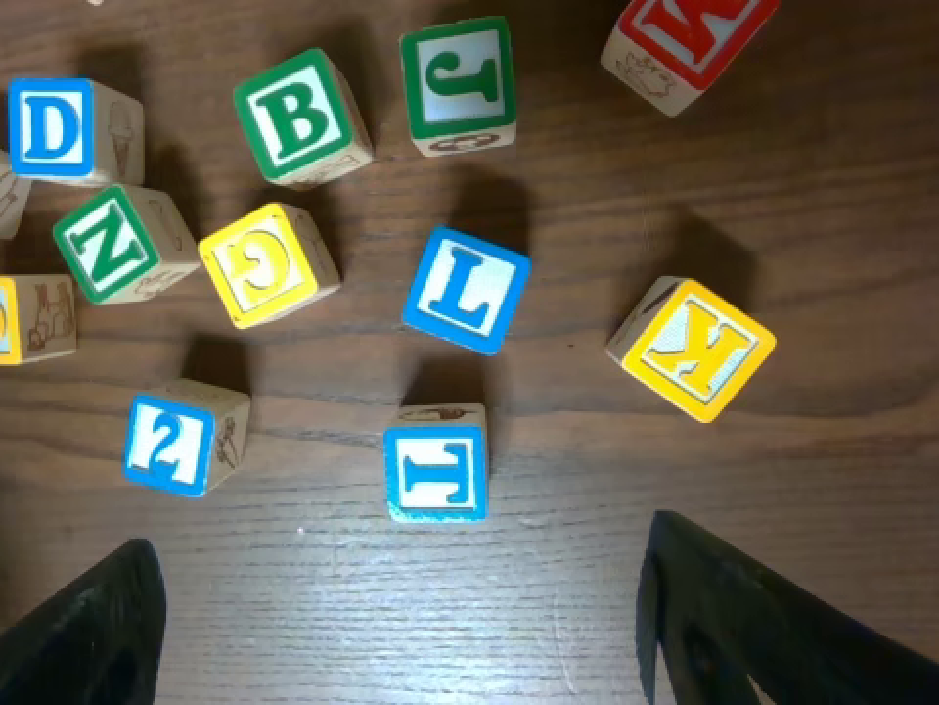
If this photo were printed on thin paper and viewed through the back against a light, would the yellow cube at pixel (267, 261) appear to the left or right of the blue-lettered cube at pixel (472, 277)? right
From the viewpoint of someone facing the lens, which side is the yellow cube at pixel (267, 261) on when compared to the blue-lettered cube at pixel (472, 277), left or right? right
